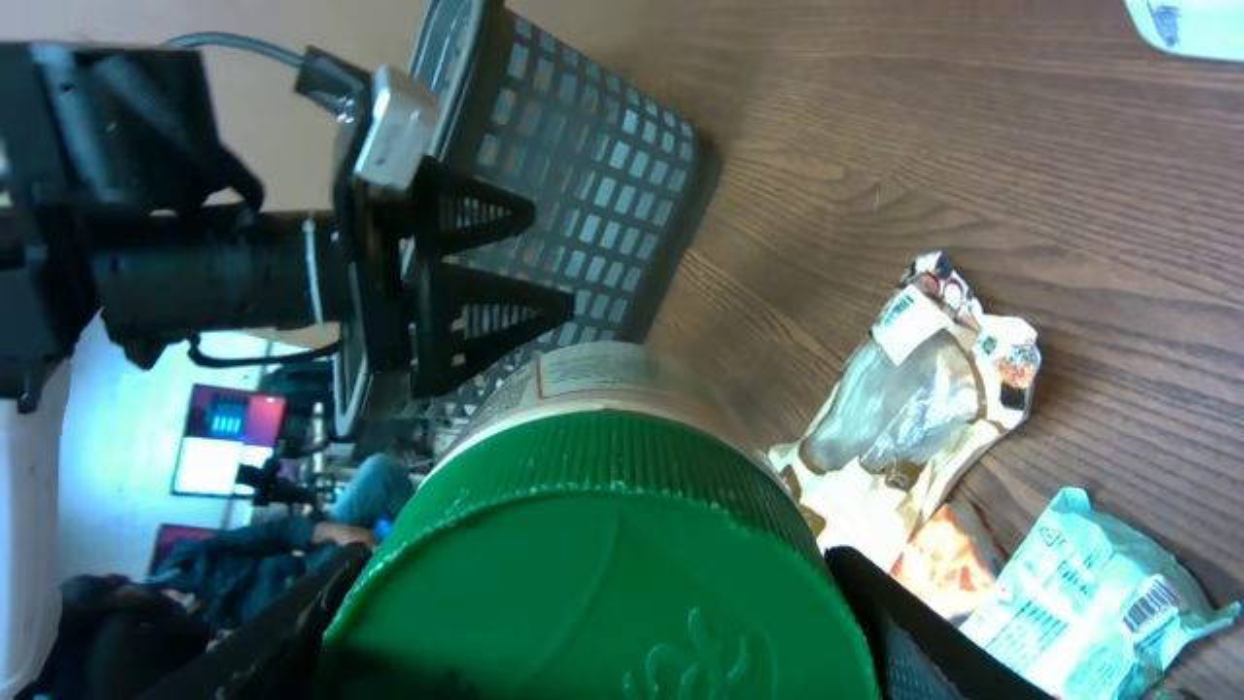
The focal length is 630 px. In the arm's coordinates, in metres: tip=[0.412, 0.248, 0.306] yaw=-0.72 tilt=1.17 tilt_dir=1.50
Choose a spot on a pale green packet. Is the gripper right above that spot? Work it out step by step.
Pale green packet: at (1091, 621)
Spot straight below the gripper: (1240, 605)
Error right in the picture ≈ -0.048 m
Error up in the picture ≈ -0.007 m
Picture right, in the arm's axes = (cos(yaw), sin(yaw)) = (cos(-0.72), sin(-0.72)) = (0.752, -0.659)
Picture up, in the arm's axes = (-sin(yaw), cos(yaw)) = (0.659, 0.752)
Move = error right × picture right + error up × picture up = -0.048 × (0.752, -0.659) + (-0.007) × (0.659, 0.752) = (-0.041, 0.026) m
New position = tip + move = (0.412, 0.248) + (-0.041, 0.026) = (0.371, 0.274) m
Distance to move = √((-0.041)² + 0.026²) = 0.049 m
Lined up (within 0.02 m)? 0.049 ≥ 0.02, so no
